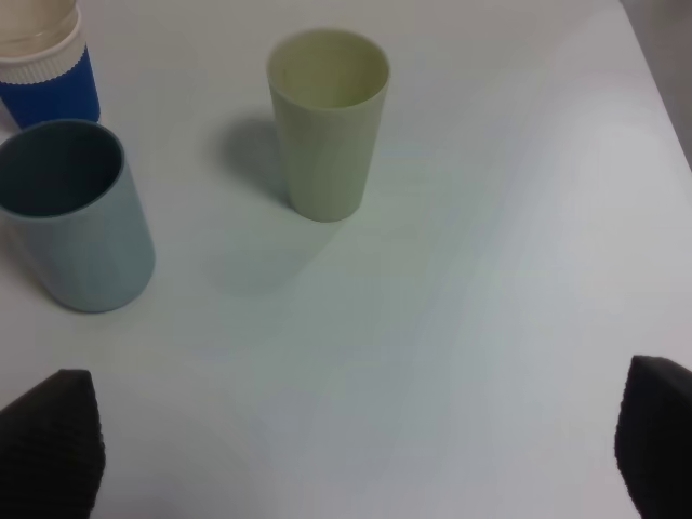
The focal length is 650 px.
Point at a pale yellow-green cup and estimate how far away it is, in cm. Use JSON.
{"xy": [328, 124], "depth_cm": 35.9}
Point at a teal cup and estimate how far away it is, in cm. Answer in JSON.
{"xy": [75, 217], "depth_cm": 31.9}
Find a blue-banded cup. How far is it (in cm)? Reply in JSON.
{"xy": [45, 70], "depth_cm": 41.7}
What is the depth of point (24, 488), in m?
0.09
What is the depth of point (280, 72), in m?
0.38
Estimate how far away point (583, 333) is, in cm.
39.9
